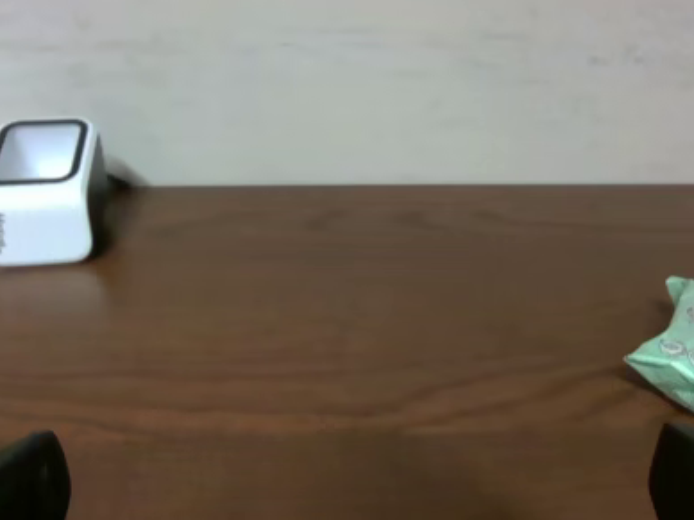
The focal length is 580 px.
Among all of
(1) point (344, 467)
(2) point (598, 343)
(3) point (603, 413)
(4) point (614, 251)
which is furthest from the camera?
(4) point (614, 251)

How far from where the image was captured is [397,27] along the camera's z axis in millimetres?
521

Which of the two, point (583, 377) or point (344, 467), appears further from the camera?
point (583, 377)

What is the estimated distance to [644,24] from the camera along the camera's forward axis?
53.1 cm

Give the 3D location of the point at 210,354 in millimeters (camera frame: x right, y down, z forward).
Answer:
(-89, 62, 377)

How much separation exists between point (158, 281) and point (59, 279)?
0.079 m

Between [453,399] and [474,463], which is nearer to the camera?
[474,463]

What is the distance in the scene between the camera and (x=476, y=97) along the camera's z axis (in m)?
0.557

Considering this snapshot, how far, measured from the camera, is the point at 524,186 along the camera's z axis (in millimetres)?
614

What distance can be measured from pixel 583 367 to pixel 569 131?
30.1cm

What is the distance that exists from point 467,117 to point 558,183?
0.130m

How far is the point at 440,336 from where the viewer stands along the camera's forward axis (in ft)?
1.292

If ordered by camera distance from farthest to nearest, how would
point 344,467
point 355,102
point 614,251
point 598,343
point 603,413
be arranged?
point 355,102 > point 614,251 > point 598,343 > point 603,413 > point 344,467

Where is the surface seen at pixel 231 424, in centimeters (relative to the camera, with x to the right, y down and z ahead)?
(-6.5, 9.3, 32.5)

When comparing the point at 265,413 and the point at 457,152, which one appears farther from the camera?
the point at 457,152

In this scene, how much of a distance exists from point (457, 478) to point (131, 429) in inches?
7.06

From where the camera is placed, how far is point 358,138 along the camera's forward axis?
57.7 centimetres

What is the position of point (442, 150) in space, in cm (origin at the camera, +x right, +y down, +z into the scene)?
(9.7, -10.9, 58.5)

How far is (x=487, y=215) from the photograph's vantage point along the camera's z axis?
55.5 centimetres

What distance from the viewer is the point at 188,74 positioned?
0.538 meters

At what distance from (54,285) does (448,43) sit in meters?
0.394

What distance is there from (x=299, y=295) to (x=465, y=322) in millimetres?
124

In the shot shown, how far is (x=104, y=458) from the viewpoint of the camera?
0.997 ft
